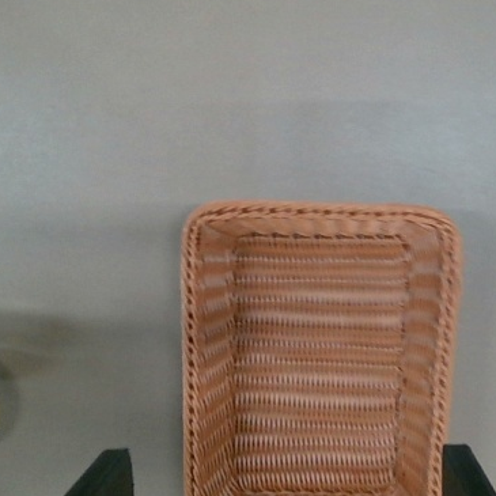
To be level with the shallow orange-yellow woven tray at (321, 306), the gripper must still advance 365 millimeters.
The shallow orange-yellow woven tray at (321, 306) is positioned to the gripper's right.
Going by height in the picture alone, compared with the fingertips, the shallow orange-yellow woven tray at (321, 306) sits higher.
